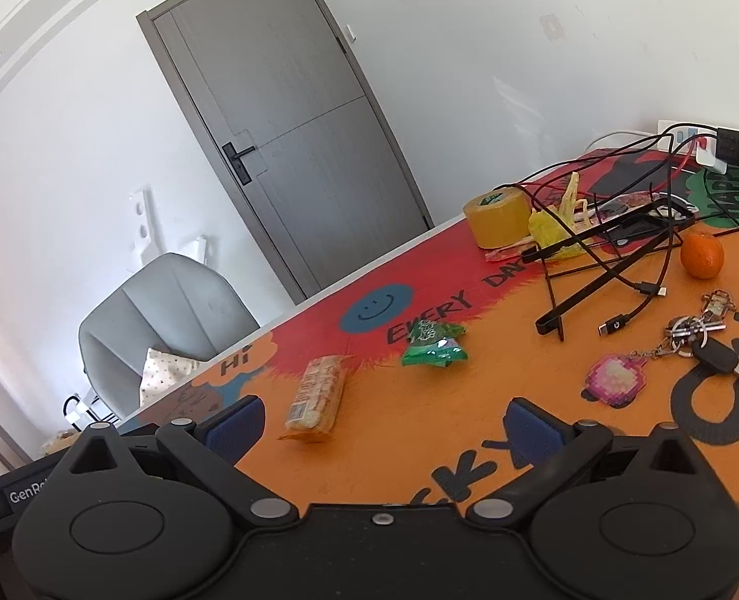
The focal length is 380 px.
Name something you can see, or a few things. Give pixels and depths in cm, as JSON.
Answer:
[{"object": "pixel charm", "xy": [617, 380], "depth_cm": 20.2}, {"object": "yellow tape roll", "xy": [496, 222], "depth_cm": 40.5}, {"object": "orange cracker packet", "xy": [317, 396], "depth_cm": 30.4}, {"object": "yellow bag", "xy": [549, 229], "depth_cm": 34.5}, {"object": "small green snack bag", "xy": [432, 345], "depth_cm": 28.4}, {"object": "orange fruit", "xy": [702, 254], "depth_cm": 21.0}]

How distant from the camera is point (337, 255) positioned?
1.950 metres

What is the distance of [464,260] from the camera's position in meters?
0.436

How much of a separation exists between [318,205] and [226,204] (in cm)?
46.1

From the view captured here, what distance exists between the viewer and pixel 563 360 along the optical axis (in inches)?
9.57

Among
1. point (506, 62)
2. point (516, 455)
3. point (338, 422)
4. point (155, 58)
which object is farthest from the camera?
point (155, 58)

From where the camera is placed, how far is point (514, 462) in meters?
0.199

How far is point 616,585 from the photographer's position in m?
0.031

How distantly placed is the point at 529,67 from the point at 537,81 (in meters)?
0.036

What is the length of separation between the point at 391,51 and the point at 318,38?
0.563m

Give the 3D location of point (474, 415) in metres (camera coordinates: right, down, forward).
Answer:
(0.071, 0.079, 0.245)

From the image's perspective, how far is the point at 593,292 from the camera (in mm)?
281

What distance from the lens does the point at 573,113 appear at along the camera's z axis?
2.067 feet

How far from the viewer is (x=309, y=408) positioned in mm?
297

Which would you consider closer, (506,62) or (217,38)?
(506,62)

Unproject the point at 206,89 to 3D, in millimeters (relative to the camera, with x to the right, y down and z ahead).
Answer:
(-781, -1001, 1482)

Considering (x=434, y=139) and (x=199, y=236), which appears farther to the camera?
(x=199, y=236)

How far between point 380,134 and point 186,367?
4.743ft
